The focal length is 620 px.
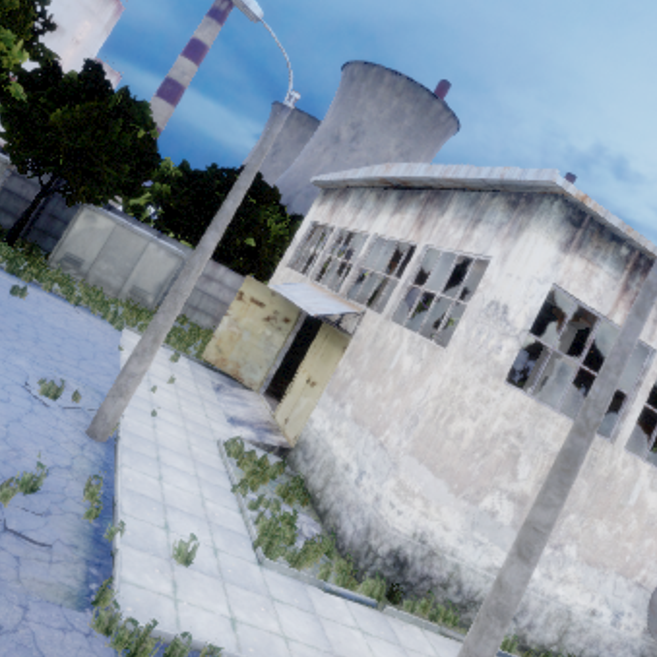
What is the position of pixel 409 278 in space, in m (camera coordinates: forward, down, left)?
(19.13, -1.67, -2.52)

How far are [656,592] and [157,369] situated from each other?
16.3 m

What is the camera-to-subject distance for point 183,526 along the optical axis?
506 inches

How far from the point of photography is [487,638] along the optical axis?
1025 cm

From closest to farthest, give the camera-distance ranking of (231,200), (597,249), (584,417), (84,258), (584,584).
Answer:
(584,417) → (231,200) → (597,249) → (584,584) → (84,258)

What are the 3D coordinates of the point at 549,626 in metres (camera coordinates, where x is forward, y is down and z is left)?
(16.78, 7.04, -5.41)

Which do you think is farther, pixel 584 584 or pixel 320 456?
pixel 320 456

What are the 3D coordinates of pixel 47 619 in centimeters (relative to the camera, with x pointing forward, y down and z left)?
(857, 348, 348)

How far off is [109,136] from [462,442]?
67.0 feet

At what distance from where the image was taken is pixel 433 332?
148 ft

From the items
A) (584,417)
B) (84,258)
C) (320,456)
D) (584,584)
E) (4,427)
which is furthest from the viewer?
(84,258)

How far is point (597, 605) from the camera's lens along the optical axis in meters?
17.2

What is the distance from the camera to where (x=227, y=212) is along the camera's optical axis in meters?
14.0

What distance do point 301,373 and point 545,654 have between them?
1070cm

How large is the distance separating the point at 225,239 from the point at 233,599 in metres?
27.0

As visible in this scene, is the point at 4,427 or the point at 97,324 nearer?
the point at 4,427

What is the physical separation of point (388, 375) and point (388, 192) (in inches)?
343

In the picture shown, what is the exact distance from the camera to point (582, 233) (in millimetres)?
14716

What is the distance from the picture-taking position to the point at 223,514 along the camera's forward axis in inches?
567

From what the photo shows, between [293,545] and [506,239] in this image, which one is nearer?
[293,545]

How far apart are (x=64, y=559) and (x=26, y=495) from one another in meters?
1.52

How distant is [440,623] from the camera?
15494 millimetres

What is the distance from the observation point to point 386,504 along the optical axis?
15148 millimetres
